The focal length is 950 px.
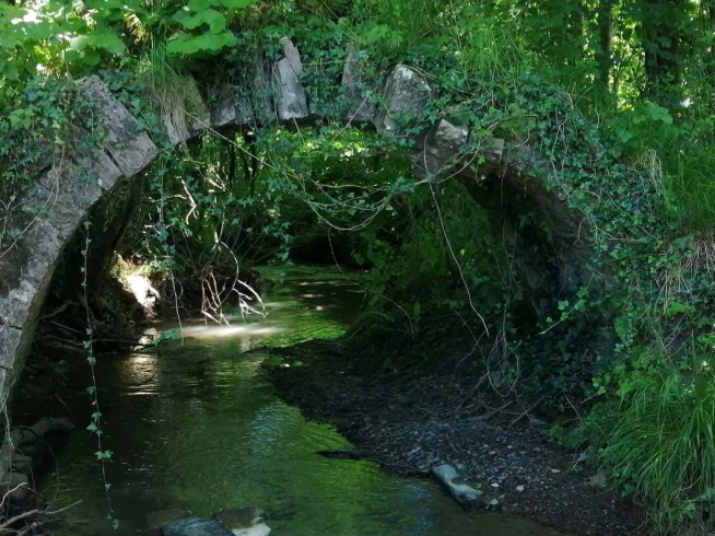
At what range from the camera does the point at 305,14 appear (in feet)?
20.7

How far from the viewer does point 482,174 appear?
20.4 feet

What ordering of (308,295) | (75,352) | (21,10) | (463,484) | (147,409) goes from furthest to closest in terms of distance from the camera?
1. (308,295)
2. (75,352)
3. (147,409)
4. (463,484)
5. (21,10)

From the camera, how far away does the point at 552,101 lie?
19.8 ft

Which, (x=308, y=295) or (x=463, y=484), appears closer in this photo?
(x=463, y=484)

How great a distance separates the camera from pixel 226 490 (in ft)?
20.7

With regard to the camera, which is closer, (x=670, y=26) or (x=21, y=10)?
(x=21, y=10)

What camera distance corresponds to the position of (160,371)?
30.4 feet

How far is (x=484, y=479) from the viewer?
6195 millimetres

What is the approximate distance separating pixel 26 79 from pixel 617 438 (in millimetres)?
3985

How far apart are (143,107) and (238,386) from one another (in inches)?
143

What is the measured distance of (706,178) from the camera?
591cm

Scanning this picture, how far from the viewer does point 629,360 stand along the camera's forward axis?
19.3ft

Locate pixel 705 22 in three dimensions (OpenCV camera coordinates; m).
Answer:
(2.52, -1.77, 6.86)

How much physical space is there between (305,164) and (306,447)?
2.12m

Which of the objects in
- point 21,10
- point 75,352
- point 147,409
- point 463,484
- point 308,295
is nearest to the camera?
point 21,10

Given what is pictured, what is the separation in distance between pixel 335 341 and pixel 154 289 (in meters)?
2.97

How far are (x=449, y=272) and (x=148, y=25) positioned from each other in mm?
3696

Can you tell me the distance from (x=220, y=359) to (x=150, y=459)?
292cm

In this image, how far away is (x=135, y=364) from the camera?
9547 mm

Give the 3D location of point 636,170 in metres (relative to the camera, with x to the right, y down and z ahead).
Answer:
(1.79, -0.62, 6.02)

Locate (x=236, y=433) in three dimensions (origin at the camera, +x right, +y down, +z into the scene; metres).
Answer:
(-0.94, 1.30, 7.41)
